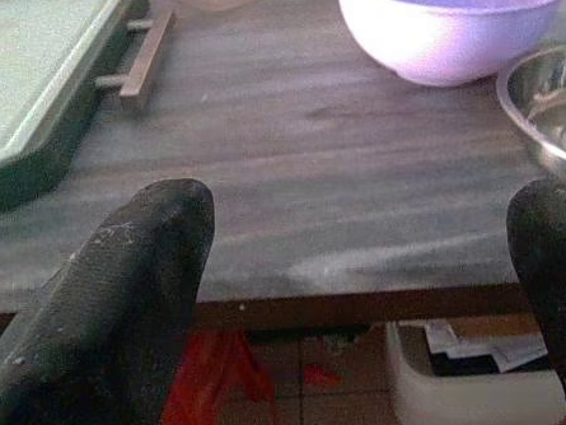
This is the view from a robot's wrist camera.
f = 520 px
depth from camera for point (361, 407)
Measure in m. about 0.87 m
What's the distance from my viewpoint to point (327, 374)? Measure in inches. about 36 in
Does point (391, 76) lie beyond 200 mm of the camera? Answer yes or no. yes
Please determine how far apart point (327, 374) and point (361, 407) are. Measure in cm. about 8 cm
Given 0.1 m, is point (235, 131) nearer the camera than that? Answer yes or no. no
